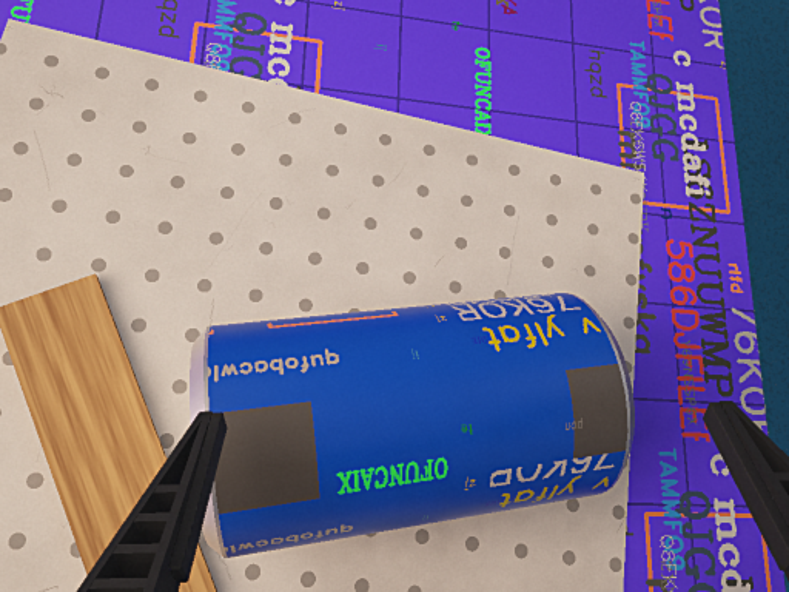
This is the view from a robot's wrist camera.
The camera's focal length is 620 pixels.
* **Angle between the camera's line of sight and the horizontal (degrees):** 73
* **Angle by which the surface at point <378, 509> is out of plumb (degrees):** 41
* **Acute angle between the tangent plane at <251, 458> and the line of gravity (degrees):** 79
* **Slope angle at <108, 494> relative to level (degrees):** 0
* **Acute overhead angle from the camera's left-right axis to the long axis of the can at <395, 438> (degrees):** 8
